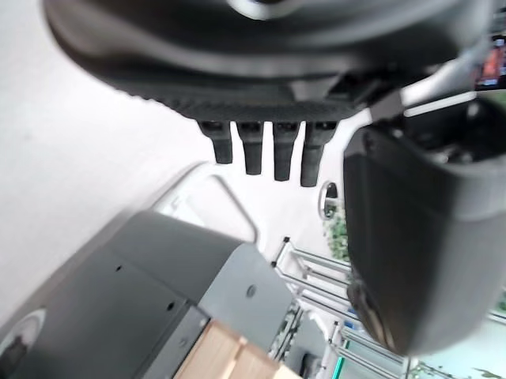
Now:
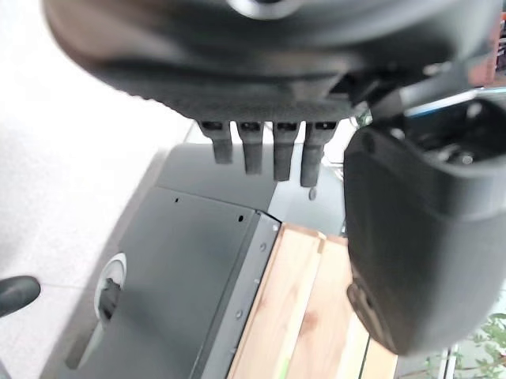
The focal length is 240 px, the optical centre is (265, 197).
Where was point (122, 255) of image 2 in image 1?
[43, 313]
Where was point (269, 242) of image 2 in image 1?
[191, 337]
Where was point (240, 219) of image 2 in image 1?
[170, 307]
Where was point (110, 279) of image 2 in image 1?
[18, 338]
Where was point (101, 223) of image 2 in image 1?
[35, 271]
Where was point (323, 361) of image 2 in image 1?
out of view
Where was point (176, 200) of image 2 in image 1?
[118, 268]
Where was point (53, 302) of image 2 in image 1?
out of view
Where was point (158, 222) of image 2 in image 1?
[93, 286]
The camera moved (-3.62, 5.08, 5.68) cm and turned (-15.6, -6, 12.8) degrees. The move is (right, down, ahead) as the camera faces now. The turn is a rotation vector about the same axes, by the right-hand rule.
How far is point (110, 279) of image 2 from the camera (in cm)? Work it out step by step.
Same point in image 1: (18, 338)
Lens distortion: too large to triangulate
Depth by eye ≈ 48.1 cm
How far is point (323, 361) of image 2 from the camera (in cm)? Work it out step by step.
Same point in image 1: out of view, so can't triangulate
Depth by eye ≈ 26.1 cm
